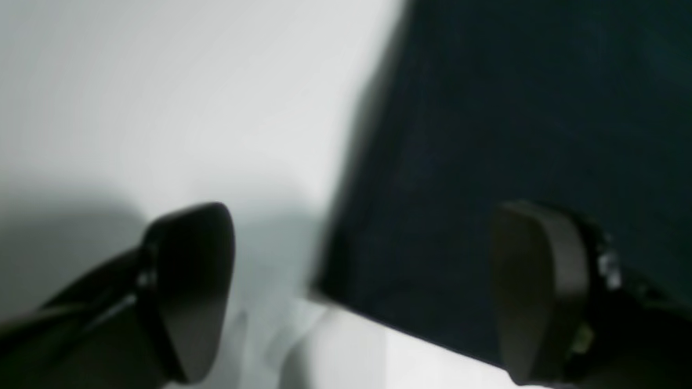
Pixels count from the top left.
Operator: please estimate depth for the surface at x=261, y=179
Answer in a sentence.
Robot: The surface at x=261, y=179 appears at a camera distance of 16.9 centimetres.
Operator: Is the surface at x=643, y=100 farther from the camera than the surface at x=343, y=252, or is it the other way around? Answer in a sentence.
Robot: Of the two, the surface at x=643, y=100 and the surface at x=343, y=252, the farther is the surface at x=643, y=100.
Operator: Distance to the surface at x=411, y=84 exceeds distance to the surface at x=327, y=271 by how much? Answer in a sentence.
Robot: The distance from the camera to the surface at x=411, y=84 exceeds that to the surface at x=327, y=271 by 4.4 centimetres.
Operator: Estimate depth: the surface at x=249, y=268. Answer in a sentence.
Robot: Seen from the camera, the surface at x=249, y=268 lies at a depth of 15.4 centimetres.
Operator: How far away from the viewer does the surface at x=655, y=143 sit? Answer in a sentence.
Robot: In this image, the depth of the surface at x=655, y=143 is roughly 21.9 centimetres.
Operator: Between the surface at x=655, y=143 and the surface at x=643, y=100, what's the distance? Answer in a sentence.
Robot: The 3D distance between the surface at x=655, y=143 and the surface at x=643, y=100 comes to 2.7 centimetres.
